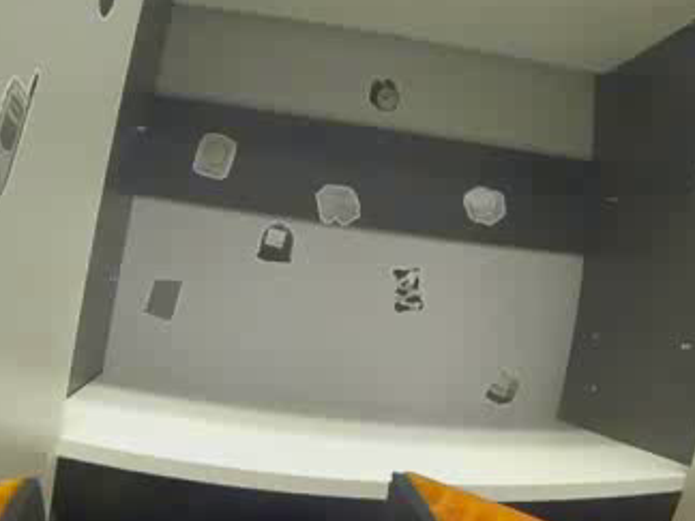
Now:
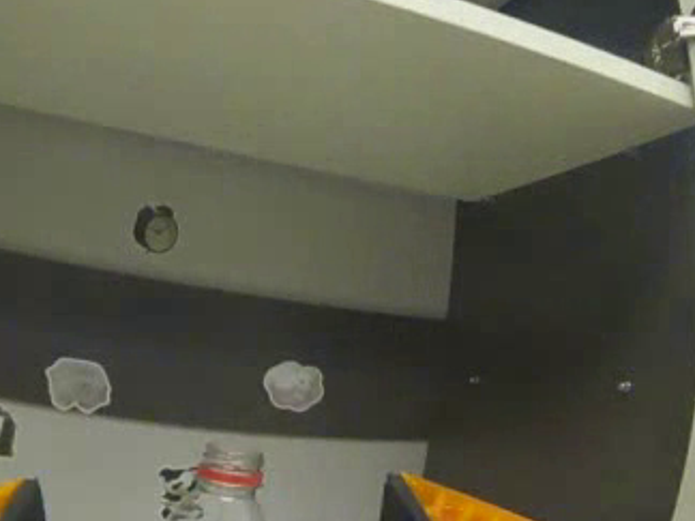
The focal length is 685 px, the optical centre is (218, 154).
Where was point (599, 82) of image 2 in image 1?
out of view
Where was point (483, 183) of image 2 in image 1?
[606, 59]
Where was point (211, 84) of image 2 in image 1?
out of view
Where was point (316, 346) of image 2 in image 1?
[500, 176]
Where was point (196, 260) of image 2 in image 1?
[414, 117]
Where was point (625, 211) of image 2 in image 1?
[691, 62]
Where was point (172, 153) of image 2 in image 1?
[391, 46]
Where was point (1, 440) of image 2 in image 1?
[283, 250]
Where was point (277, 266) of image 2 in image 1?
[468, 123]
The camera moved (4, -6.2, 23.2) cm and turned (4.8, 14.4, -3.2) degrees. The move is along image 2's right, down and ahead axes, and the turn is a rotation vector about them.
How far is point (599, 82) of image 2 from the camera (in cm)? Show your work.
Same point in image 1: out of view, so can't triangulate
Estimated depth ≈ 30.0 cm
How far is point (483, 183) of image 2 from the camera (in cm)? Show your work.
Same point in image 1: (606, 59)
Lens distortion: too large to triangulate
Estimated depth ≈ 48.3 cm
